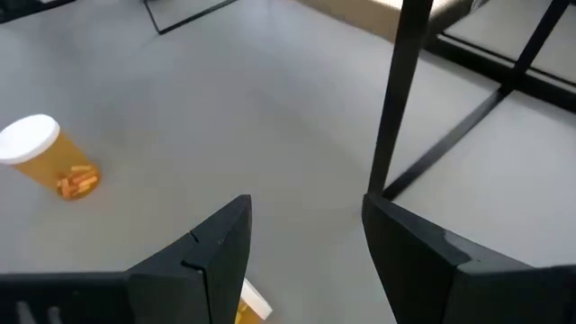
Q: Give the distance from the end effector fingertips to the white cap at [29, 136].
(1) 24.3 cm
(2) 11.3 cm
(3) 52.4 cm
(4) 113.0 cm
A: (1)
